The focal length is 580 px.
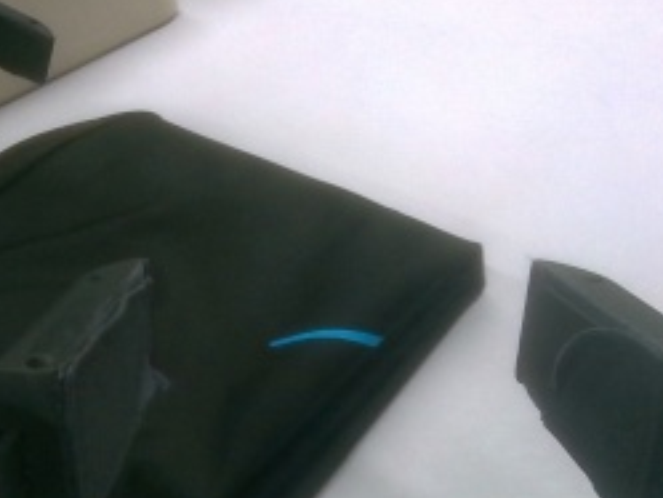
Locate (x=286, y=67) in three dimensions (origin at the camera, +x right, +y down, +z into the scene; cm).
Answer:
(-2.8, -10.8, 34.6)

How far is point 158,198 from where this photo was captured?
0.750 ft

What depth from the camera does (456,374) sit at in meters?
0.174

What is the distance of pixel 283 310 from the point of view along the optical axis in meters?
0.180

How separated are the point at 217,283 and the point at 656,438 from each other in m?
0.144

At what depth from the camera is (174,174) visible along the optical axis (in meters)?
0.236

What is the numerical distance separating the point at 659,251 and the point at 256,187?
141 mm

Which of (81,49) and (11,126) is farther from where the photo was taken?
(81,49)

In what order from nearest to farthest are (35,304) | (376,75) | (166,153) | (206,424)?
1. (206,424)
2. (35,304)
3. (166,153)
4. (376,75)

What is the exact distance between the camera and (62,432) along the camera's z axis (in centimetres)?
6.8

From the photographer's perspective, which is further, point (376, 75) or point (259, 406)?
point (376, 75)

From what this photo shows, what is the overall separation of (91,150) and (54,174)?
19mm

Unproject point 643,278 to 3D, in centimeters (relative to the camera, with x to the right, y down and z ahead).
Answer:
(9.9, 0.9, 19.2)

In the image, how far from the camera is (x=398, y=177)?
0.250 metres

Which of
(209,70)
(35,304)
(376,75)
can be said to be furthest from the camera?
(209,70)

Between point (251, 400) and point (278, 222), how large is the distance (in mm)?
70

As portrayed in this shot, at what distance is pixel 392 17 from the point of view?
1.242 feet

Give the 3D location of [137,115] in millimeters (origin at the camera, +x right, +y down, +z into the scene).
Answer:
(-93, -63, 270)

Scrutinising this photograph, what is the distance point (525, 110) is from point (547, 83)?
26mm

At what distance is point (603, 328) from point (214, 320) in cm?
12.5

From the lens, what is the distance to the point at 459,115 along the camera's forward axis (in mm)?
279

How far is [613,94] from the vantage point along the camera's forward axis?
275 mm
